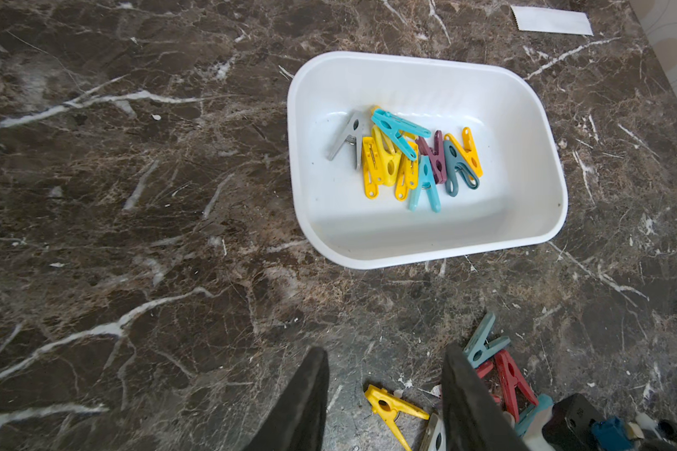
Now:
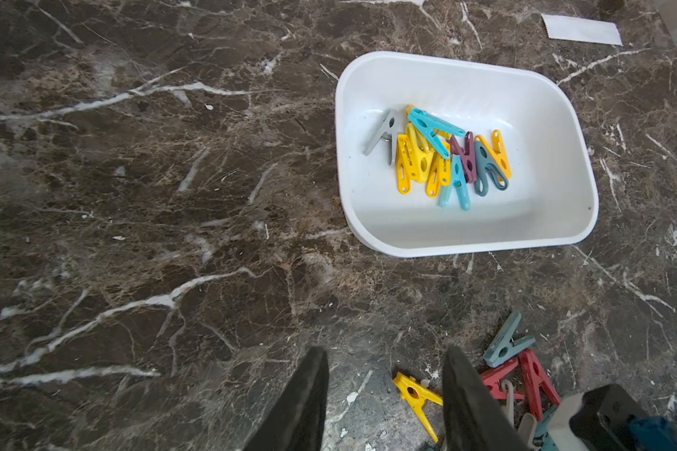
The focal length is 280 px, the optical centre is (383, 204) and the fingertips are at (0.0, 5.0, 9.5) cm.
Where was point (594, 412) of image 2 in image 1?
[562, 417]
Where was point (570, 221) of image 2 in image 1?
[541, 218]
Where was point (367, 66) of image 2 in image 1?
[322, 68]
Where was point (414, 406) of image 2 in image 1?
[386, 419]
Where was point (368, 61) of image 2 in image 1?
[323, 62]
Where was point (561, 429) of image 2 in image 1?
[535, 439]
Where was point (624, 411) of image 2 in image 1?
[586, 416]
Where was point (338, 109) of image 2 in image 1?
[291, 114]
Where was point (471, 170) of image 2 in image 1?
[440, 170]
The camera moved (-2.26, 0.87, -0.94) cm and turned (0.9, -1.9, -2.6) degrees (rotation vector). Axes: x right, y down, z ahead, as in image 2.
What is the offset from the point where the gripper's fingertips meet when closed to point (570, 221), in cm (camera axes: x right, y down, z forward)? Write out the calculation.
Same point in image 1: (541, 218)
Lens distortion: small
Corrected for the turn = (541, 218) rotated by (-0.9, 1.9, 2.6) degrees = (553, 230)
Shift in x = 553 - 570 = -17 px
Pixels from centre = 553 - 383 = 170 px
Depth = (focal length * move right - pixels from centre * move ahead) / shift = (280 * (-2.26) - 170 * (-0.94)) / (-17) = (-632.8 - (-159.8)) / (-17) = -473 / (-17) = 27.8 cm
Right of the camera ≈ 18.6 cm
Down from the camera ≈ 1.5 cm
From the fingertips = (right, down, depth) - fingertips = (18.6, 1.5, 27.8) - (0.0, 5.0, 9.5) = (18.6, -3.5, 18.3) cm
Would closing now pinch that exact spot? no
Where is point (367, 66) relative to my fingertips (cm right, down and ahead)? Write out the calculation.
Same point in image 1: (322, 68)
Lens distortion: small
Corrected for the turn = (322, 68) rotated by (-0.9, 1.9, 2.6) degrees = (338, 72)
Shift in x = 338 - 367 = -29 px
Pixels from centre = 338 - 383 = -45 px
Depth = (focal length * move right - pixels from centre * move ahead) / shift = (280 * (-2.26) - (-45) * (-0.94)) / (-29) = (-632.8 - 42.3) / (-29) = -675.1 / (-29) = 23.3 cm
Right of the camera ≈ -1.4 cm
Down from the camera ≈ -10.8 cm
From the fingertips = (right, down, depth) - fingertips = (-1.4, -10.8, 23.3) - (0.0, 5.0, 9.5) = (-1.4, -15.8, 13.8) cm
Would closing now pinch that exact spot? no
